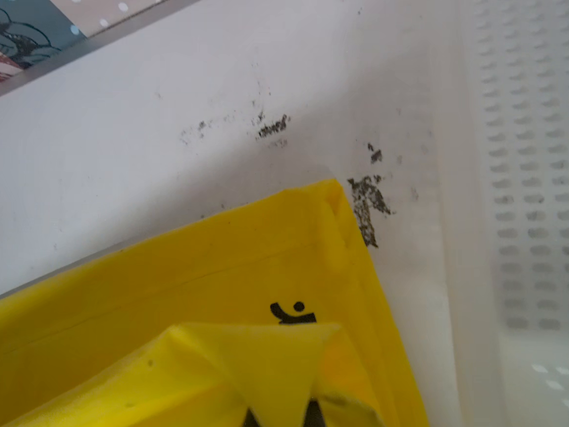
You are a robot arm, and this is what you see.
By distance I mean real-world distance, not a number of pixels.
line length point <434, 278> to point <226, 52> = 23.1 centimetres.
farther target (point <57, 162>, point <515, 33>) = Point <57, 162>.
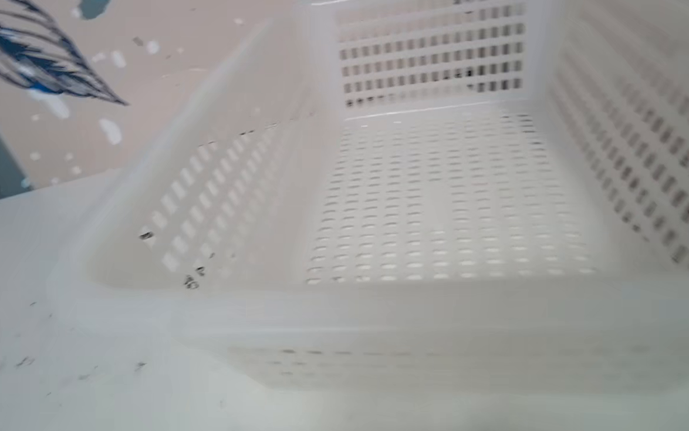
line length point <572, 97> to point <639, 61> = 7.3 centimetres.
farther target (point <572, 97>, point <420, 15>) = Point <420, 15>.
